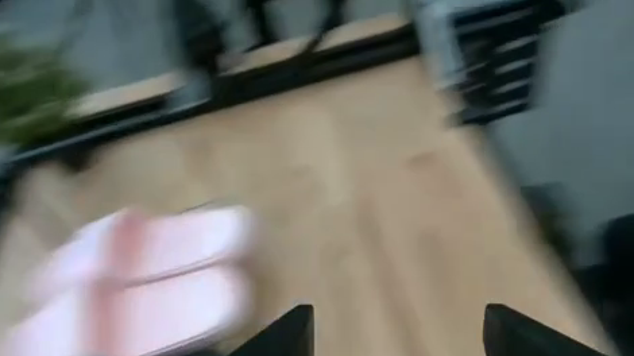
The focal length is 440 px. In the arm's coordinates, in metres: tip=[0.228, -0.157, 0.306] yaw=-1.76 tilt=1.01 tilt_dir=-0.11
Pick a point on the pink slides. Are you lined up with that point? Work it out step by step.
Pink slides: pixel (126, 300)
Spot straight below the gripper: below the picture
Offset right in the picture ≈ -0.282 m
Offset up in the picture ≈ 0.173 m
Picture right, in the arm's axes = (cos(yaw), sin(yaw)) = (cos(-1.76), sin(-1.76)) = (-0.188, -0.982)
Picture up, in the arm's axes = (-sin(yaw), cos(yaw)) = (0.982, -0.188)
Move = offset right × picture right + offset up × picture up = -0.282 × (-0.188, -0.982) + 0.173 × (0.982, -0.188) = (0.223, 0.244) m
Goal = tip + move = (0.228, -0.157) + (0.223, 0.244) = (0.451, 0.087) m
Distance to move = √(0.223² + 0.244²) = 0.331 m
Lined up (within 0.02 m)? 0.331 ≥ 0.02, so no
